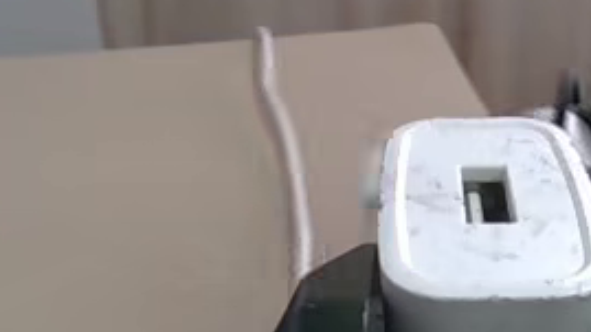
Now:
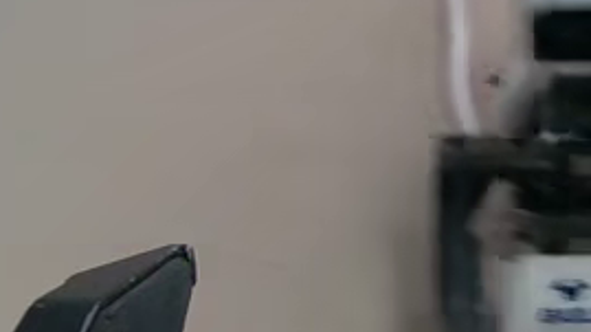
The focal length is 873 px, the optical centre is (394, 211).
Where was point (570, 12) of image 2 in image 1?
hidden
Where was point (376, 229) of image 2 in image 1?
out of view
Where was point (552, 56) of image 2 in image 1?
hidden
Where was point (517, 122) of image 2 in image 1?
out of view
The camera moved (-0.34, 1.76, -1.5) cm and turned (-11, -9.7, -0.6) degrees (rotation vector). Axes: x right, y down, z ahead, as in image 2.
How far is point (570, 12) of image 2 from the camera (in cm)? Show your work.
Match in image 1: hidden, so can't triangulate
Estimated depth ≈ 24.0 cm
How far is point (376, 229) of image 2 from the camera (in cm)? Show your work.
Match in image 1: out of view, so can't triangulate
Estimated depth ≈ 33.7 cm
